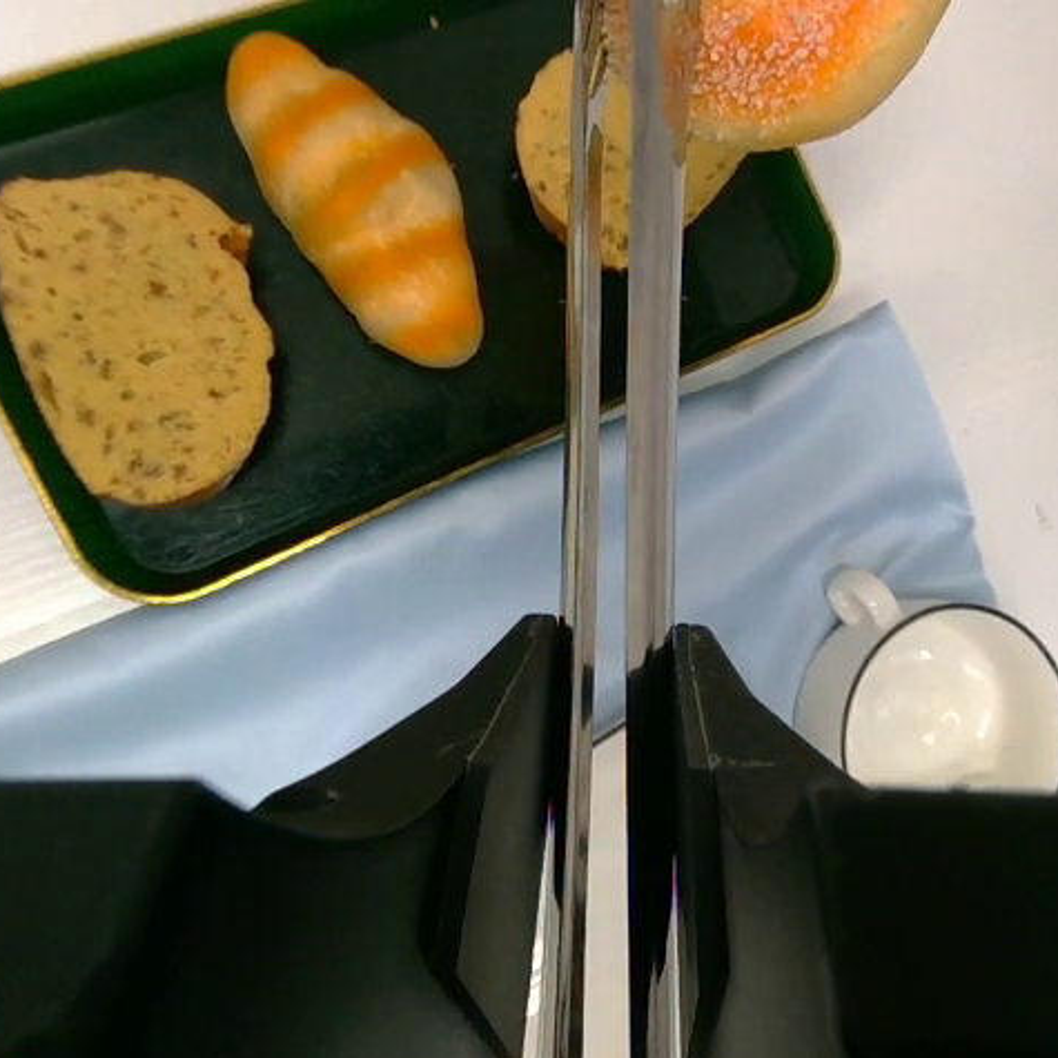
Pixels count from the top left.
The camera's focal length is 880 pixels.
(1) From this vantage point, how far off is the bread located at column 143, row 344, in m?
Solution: 0.289 m.
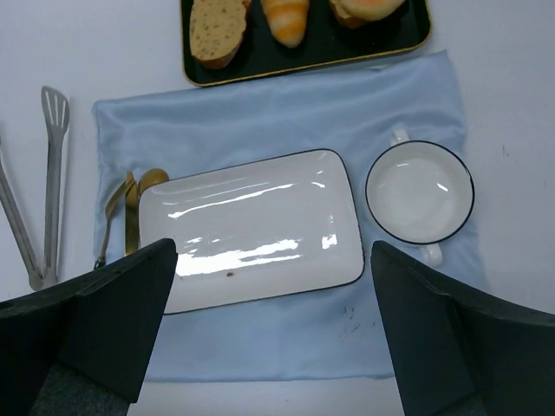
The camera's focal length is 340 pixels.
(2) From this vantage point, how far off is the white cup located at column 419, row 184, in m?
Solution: 0.368 m.
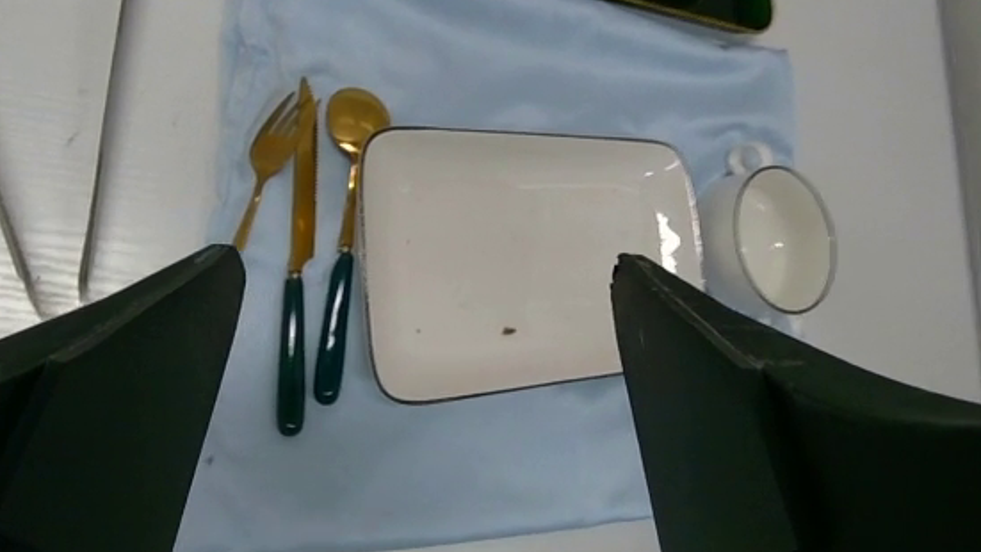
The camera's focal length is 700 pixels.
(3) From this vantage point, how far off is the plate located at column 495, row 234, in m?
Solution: 0.431 m.
